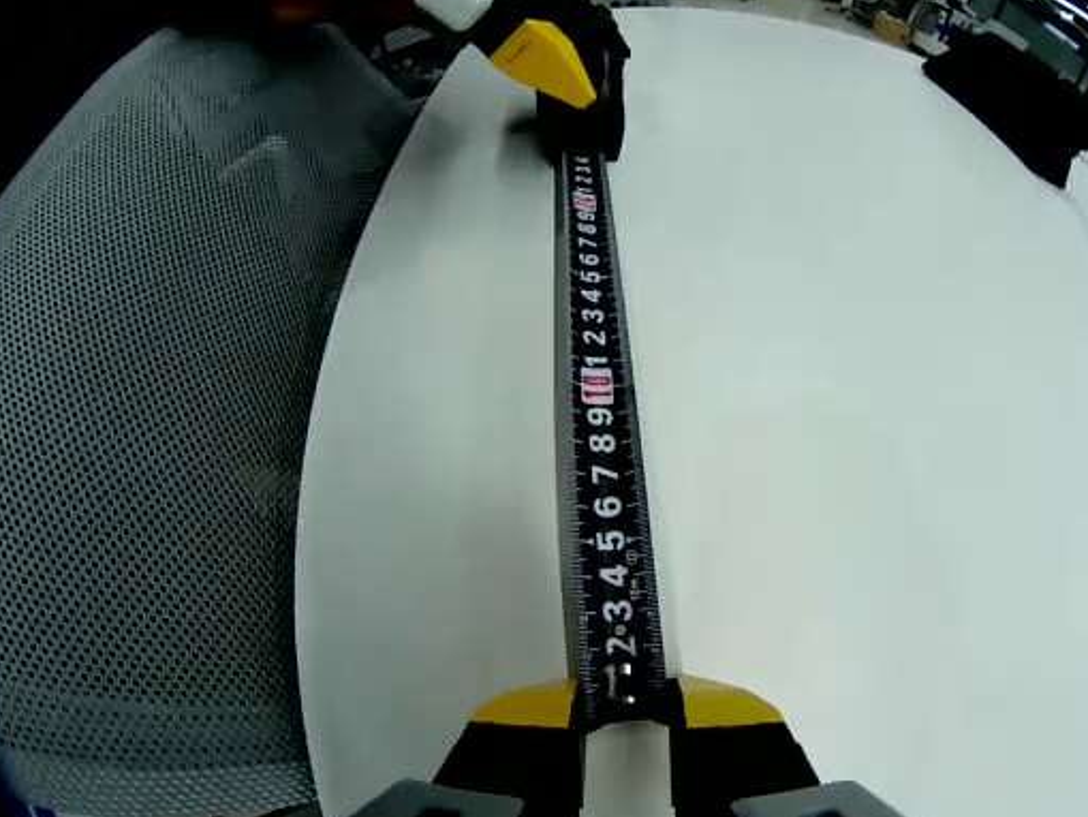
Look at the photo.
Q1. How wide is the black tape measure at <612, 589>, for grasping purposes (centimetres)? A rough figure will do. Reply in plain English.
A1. About 2 centimeters.

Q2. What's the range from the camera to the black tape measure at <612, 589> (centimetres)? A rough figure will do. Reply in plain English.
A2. Estimated at 13 centimeters.

